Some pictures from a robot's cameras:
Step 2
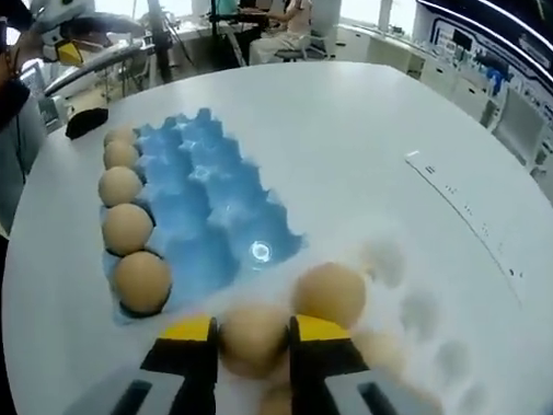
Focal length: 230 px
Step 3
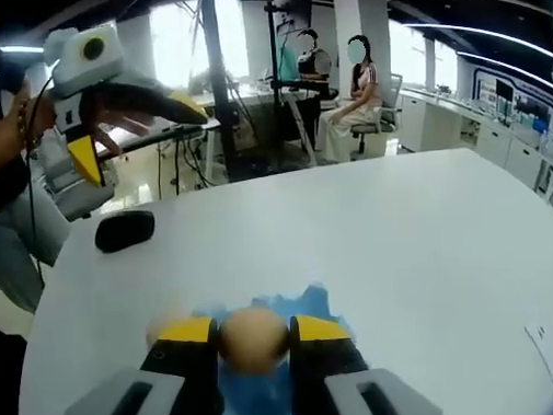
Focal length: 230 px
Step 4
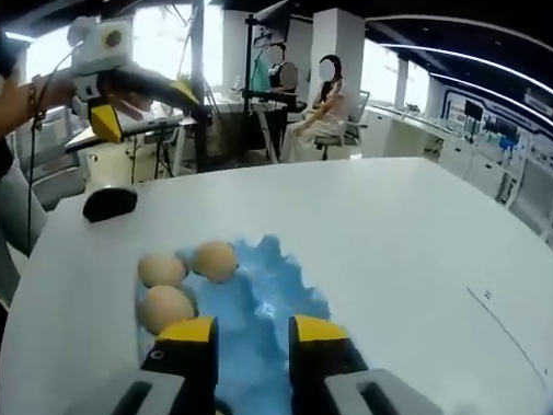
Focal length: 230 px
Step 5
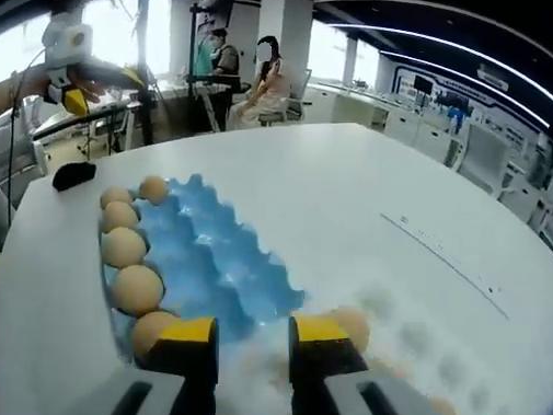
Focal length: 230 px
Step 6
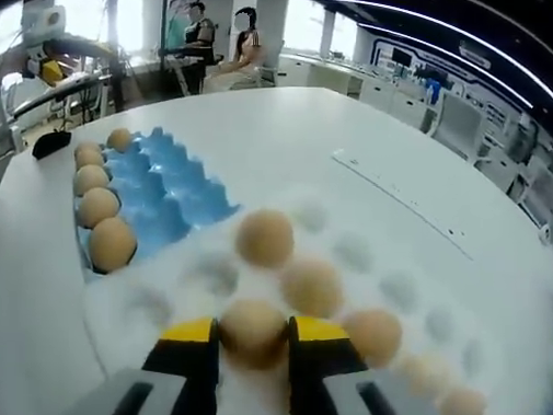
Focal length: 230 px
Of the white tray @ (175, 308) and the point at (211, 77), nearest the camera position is the white tray @ (175, 308).
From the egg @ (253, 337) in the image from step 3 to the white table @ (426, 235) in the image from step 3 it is 28.2 cm.
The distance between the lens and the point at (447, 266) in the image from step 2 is 18.4 cm.
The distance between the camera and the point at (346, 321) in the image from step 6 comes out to 12.8 cm.
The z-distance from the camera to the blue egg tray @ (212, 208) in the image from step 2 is 17.0 cm.
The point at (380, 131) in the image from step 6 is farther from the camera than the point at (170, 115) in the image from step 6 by 12.6 cm.
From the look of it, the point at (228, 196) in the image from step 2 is 19.3 cm from the camera.
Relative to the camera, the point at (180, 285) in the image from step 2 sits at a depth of 13.1 cm.
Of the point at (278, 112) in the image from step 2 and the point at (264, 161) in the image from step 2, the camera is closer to the point at (264, 161) in the image from step 2.
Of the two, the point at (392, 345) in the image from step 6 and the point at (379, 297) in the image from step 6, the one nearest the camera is the point at (392, 345) in the image from step 6.
